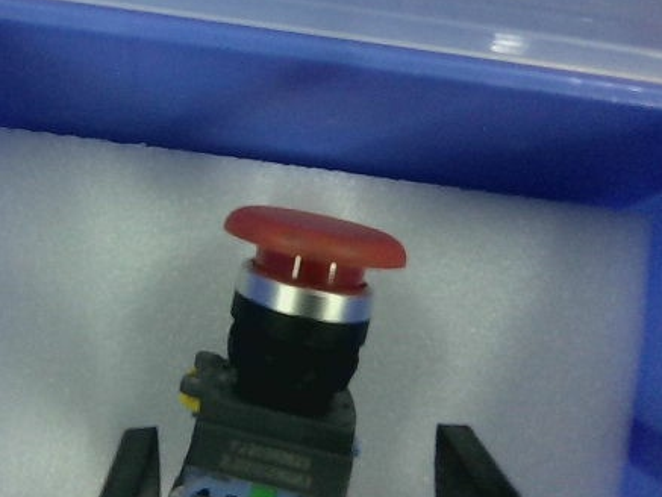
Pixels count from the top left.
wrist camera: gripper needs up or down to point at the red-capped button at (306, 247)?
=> Up.
